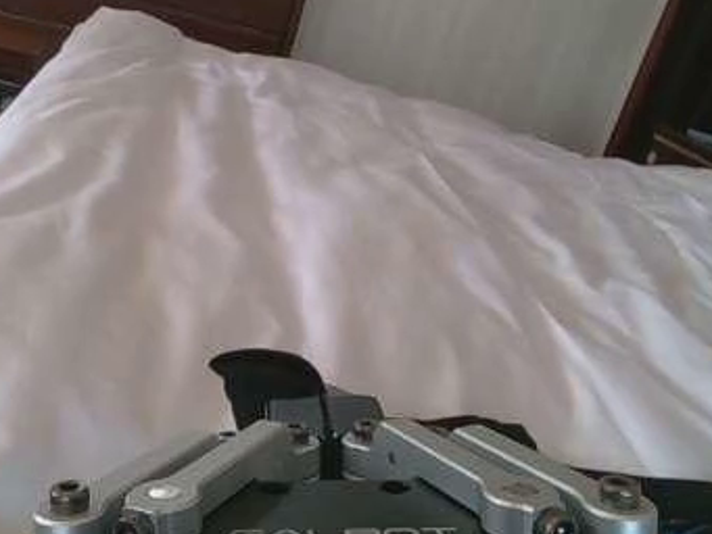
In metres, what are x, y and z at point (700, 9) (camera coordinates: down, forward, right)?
(-1.055, 3.444, 1.395)

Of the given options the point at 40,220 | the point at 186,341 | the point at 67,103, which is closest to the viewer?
the point at 186,341

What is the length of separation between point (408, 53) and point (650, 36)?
41.91 inches

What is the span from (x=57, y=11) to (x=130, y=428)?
262.2 centimetres

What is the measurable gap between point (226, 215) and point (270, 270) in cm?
9.5

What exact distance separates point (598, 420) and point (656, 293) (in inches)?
12.37

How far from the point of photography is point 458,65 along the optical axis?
3.503 m

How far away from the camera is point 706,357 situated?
687 millimetres

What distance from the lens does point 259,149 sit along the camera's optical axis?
2.860 ft

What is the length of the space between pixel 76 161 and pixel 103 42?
504 millimetres

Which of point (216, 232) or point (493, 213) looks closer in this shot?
point (216, 232)

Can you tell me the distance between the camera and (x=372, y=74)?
344.8 cm

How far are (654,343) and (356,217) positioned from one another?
0.265 metres

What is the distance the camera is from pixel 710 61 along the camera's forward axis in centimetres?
351.7

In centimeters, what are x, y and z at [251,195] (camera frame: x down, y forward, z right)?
(-6.4, 71.8, -9.3)

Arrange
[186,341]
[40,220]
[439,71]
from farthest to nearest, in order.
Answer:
[439,71]
[40,220]
[186,341]

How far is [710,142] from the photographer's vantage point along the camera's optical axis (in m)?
2.382

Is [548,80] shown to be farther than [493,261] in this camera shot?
Yes

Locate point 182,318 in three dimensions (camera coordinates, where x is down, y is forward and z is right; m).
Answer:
(0.029, 0.474, -0.101)

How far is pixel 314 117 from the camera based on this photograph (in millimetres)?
1057

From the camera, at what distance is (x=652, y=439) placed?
549 mm

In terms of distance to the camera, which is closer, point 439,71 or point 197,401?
point 197,401

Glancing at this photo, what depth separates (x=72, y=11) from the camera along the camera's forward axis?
8.722 feet
